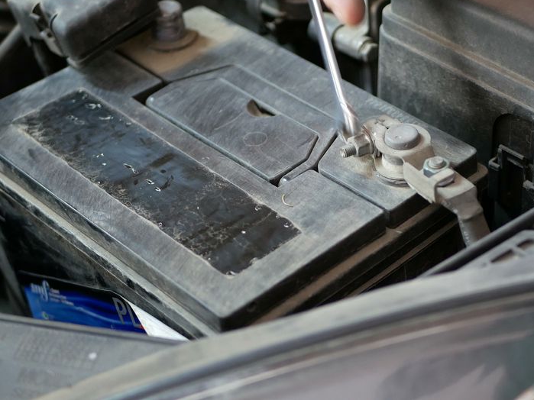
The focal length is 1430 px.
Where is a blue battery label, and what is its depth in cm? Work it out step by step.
Location: (77, 304)
Edge pixels: (24, 288), (144, 330)
Size in the image = √((144 - 24)² + (330 - 288)²) = 127 px
Real size ≈ 6.3 cm
Distance from the camera = focal length · real size / size in the image = 1430 · 6.3 / 127 = 70.9 cm
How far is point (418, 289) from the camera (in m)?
0.518
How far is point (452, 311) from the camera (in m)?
0.510
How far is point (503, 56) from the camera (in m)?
0.659
